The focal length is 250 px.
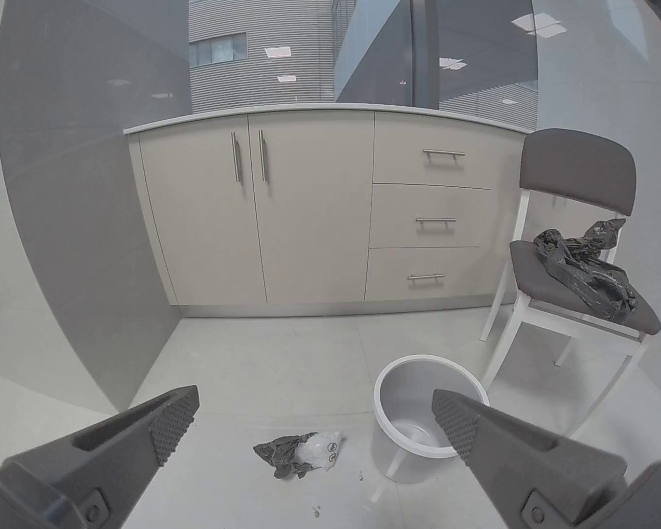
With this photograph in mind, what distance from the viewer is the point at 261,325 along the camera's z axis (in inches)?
38.79

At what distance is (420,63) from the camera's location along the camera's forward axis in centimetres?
99.8

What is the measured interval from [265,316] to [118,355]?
587mm

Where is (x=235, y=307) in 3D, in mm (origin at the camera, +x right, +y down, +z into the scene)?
(-397, 179, 994)

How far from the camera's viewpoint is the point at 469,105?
3.689 feet

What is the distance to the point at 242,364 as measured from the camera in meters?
0.79

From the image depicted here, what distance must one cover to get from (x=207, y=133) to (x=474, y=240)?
997mm

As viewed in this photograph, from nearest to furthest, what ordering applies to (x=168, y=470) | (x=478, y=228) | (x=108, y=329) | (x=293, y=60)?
1. (x=168, y=470)
2. (x=108, y=329)
3. (x=478, y=228)
4. (x=293, y=60)

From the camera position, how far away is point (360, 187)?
0.77m

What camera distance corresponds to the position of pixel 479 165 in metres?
0.76

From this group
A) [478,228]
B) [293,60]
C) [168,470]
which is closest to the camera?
[168,470]

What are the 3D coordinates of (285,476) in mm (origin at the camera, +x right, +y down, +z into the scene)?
(-91, 462, 434)

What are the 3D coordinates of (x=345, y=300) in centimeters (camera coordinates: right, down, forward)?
(5.9, 13.8, 95.7)

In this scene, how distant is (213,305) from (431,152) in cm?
95.2

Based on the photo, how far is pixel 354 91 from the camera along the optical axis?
108.2 cm

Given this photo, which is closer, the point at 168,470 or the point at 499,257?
the point at 168,470

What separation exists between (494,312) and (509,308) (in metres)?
0.38

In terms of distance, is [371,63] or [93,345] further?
[371,63]

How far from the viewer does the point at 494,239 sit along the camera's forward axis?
89.6cm

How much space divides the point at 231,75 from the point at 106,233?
1.00m

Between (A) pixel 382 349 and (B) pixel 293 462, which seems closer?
(B) pixel 293 462

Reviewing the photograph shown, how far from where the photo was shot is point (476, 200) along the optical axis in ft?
2.68

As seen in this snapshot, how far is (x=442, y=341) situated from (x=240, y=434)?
0.78m
